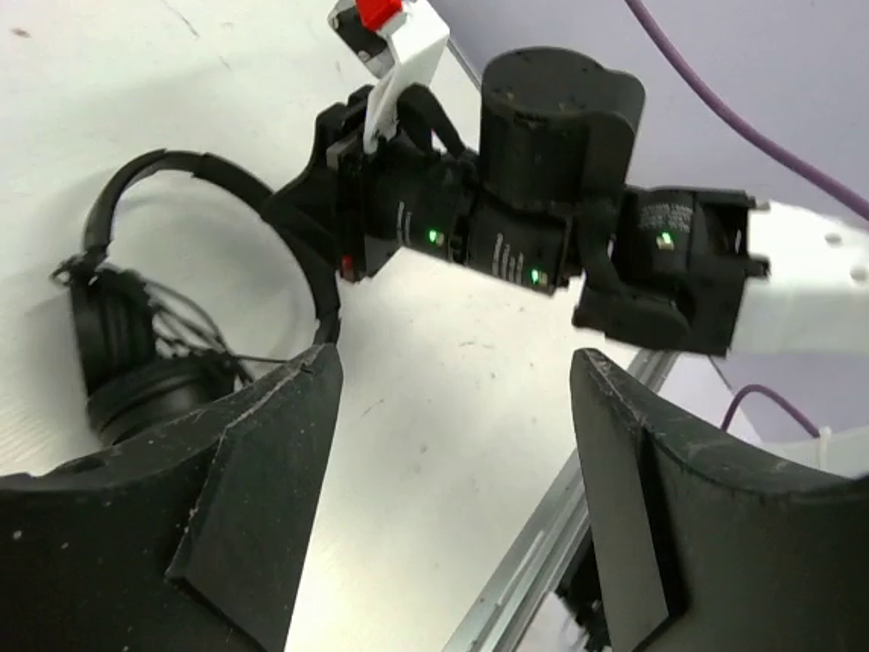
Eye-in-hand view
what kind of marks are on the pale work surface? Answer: small dark scuffs and specks
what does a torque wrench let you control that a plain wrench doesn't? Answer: how tightly a fastener is turned
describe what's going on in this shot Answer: A black and white robot arm reaches in from the right, with its gripper at the band of a pair of black headphones lying on a pale work surface. Two dark gripper fingers fill the bottom corners of the view. A purple cable runs along the light wall on the right.
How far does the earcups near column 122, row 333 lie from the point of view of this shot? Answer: 0.289 m from the camera.
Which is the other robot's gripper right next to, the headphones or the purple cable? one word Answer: Headphones
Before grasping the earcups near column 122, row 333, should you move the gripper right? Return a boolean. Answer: False
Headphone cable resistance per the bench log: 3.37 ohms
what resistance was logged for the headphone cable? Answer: The headphone cable was logged at 3.37 ohms.
